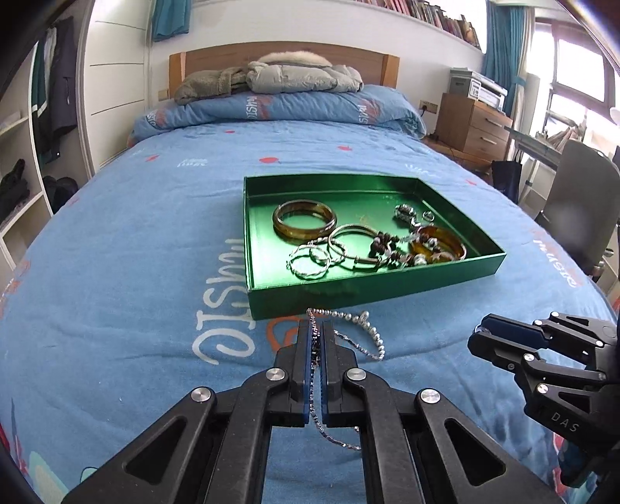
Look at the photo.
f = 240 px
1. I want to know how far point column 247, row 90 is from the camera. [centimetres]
90.9 cm or so.
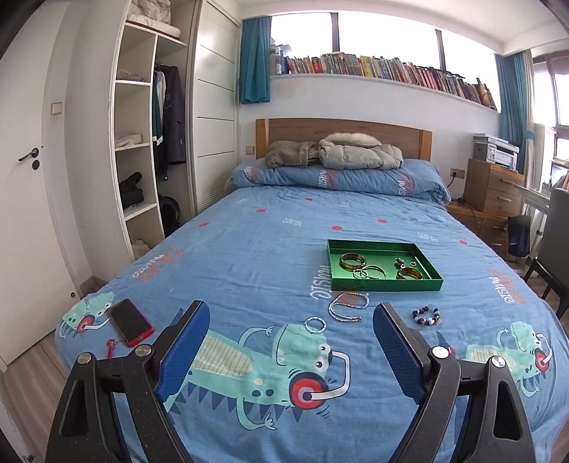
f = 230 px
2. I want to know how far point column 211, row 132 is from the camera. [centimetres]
163.1 cm or so.
